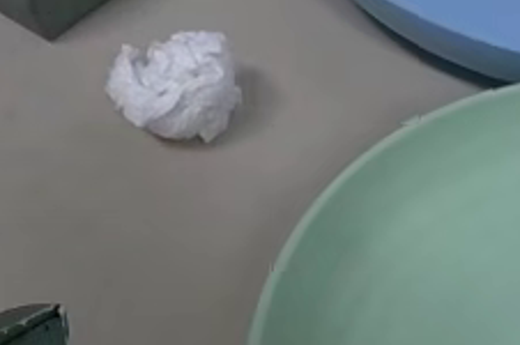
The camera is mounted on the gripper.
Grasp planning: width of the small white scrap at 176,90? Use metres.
Roughly 0.03 m
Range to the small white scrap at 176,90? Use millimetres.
Roughly 234 mm
